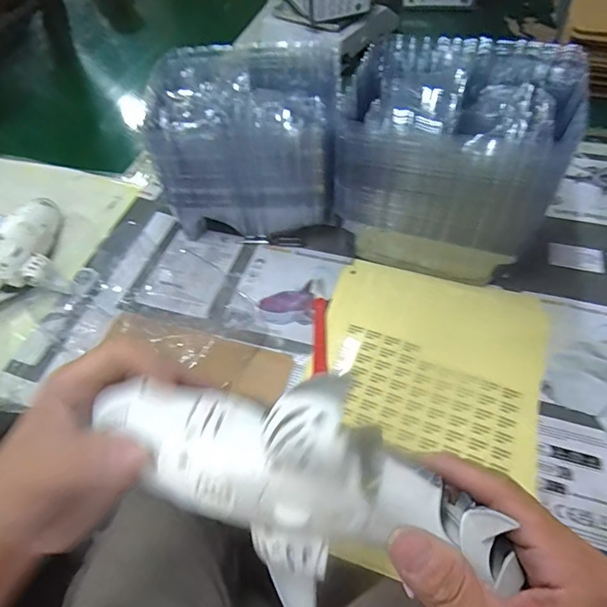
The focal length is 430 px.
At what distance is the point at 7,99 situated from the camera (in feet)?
3.550

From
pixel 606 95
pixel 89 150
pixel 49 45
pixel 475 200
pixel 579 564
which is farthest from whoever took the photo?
pixel 89 150

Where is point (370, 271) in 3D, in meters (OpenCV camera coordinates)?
(0.079, -0.037, 0.505)

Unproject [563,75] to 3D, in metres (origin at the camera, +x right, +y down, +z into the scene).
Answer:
(0.243, -0.213, 0.402)

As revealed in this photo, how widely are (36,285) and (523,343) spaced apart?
53.3cm

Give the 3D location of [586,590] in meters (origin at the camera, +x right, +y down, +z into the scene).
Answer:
(0.117, 0.119, 0.179)

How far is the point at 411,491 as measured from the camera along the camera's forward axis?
0.647ft

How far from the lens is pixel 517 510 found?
0.198m

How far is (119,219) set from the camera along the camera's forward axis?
575 millimetres

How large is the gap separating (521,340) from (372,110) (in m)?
0.273

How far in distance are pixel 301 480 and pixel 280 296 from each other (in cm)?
31.2

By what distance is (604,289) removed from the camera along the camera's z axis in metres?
0.476

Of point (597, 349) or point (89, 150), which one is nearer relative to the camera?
point (597, 349)

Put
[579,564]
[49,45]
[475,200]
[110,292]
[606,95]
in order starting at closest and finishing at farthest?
[579,564], [475,200], [110,292], [606,95], [49,45]

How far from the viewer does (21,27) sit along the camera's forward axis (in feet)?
3.470

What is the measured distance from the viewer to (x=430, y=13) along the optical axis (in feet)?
2.994

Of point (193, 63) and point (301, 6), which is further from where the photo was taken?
point (301, 6)

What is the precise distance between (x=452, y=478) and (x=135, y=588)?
456 millimetres

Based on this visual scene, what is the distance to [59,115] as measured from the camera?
1174 mm

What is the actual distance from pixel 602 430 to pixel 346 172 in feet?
1.096

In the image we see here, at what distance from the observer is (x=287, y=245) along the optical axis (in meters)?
0.539

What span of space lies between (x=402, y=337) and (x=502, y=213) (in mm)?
153

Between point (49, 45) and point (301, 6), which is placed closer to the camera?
point (301, 6)
